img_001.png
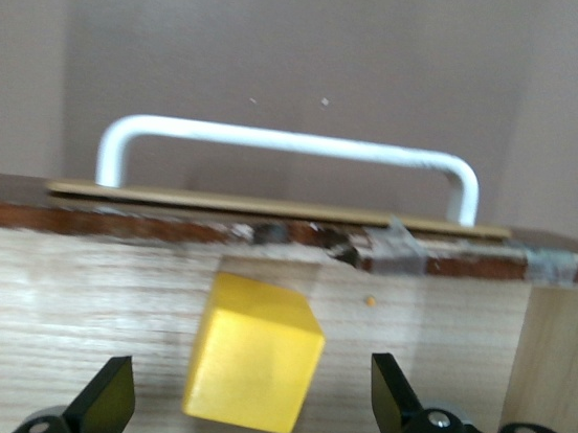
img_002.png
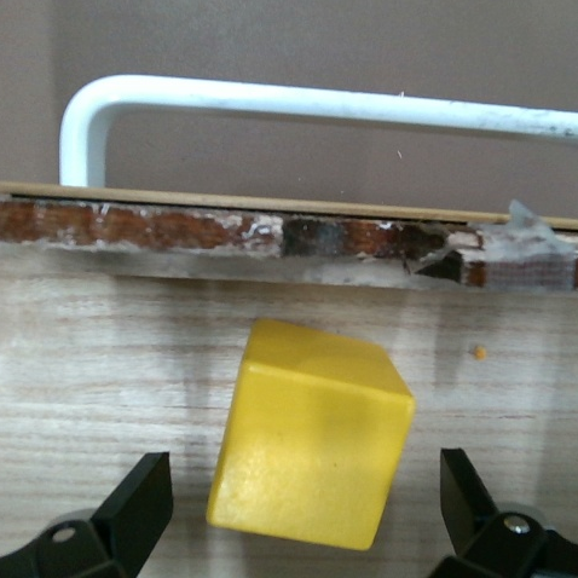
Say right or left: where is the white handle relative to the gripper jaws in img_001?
right

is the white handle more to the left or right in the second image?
left

